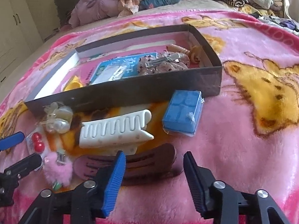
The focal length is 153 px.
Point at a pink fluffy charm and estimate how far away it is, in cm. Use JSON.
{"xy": [59, 169], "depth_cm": 12.1}
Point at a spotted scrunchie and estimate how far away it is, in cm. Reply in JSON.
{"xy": [163, 64], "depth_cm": 18.7}
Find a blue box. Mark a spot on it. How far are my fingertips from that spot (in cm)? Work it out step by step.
Where the fingertips would meet: pixel (155, 159), depth ~ 12.9 cm
Blue box: pixel (183, 112), depth ~ 13.8 cm
Forward = object depth - fingertip depth = 13.8 - 12.9 = 0.9 cm
Right of the fingertips ~ 2.6 cm
Down from the fingertips ~ -4.1 cm
Distance = sqrt(forward**2 + right**2 + down**2) = sqrt(0.9**2 + 2.6**2 + (-4.1)**2) = 4.9 cm
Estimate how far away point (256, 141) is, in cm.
12.2
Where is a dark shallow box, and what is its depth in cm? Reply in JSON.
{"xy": [131, 94], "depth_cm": 17.5}
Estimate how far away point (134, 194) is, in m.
0.124
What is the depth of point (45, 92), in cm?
24.4
